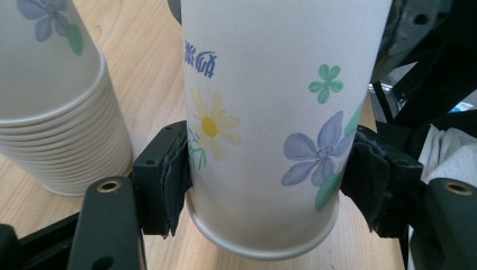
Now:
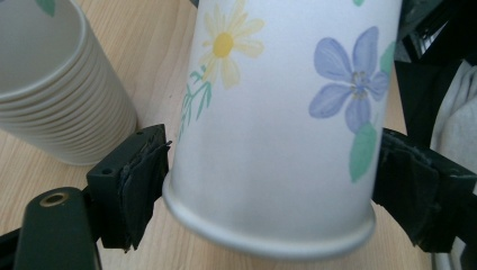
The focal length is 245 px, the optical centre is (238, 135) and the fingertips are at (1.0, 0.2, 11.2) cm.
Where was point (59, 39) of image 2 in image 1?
[79, 76]
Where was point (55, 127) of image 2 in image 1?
[53, 155]
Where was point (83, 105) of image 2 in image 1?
[87, 136]
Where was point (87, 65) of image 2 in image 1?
[98, 101]
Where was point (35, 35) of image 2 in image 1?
[60, 71]
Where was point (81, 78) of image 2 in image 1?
[91, 111]
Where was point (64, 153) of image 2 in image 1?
[54, 181]
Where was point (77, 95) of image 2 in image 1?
[83, 126]
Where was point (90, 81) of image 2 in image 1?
[98, 115]
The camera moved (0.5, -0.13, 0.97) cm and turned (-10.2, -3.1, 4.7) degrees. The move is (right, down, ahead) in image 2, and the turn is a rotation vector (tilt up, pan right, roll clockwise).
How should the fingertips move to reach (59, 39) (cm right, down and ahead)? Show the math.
Match in image 1: (79, 76)
Lens distortion: small
Corrected for the turn = (79, 76) rotated by (10.2, 3.1, -4.7) degrees = (83, 44)
Parallax in x = 83 − 59 = 24 px
Pixels from centre = 83 − 238 = -155 px
Depth = (focal length × move right − pixels from centre × move ahead) ÷ parallax = (245 × 0.5 − (-155) × 0.97) ÷ 24 = (122.5 − (-150.35)) ÷ 24 = 272.85 ÷ 24 = 11.4 cm
Right of the camera ≈ -8.5 cm
Down from the camera ≈ -4.5 cm
Offset = (right, down, depth) − fingertips = (-8.5, -4.5, 11.4) − (1.0, 0.2, 11.2) = (-9.5, -4.7, 0.2) cm
If I closed now, would that point be between the fingertips? no
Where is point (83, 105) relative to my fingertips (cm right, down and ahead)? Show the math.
Match in image 1: (87, 136)
Lens distortion: small
Corrected for the turn = (87, 136) rotated by (10.2, 3.1, -4.7) degrees = (102, 104)
Parallax in x = 102 − 83 = 19 px
Pixels from centre = 102 − 238 = -136 px
Depth = (focal length × move right − pixels from centre × move ahead) ÷ parallax = (245 × 0.5 − (-136) × 0.97) ÷ 19 = (122.5 − (-131.92)) ÷ 19 = 254.42 ÷ 19 = 13.4 cm
Right of the camera = (x − centre x) × depth ÷ focal length = (83 − 238) × 13.4 ÷ 245 = -8.5 cm
Down from the camera = (y − centre y) × depth ÷ focal length = (105 − 135) × 13.4 ÷ 245 = -1.6 cm
Offset = (right, down, depth) − fingertips = (-8.5, -1.6, 13.4) − (1.0, 0.2, 11.2) = (-9.5, -1.8, 2.2) cm
If I closed now, would that point be between the fingertips? no
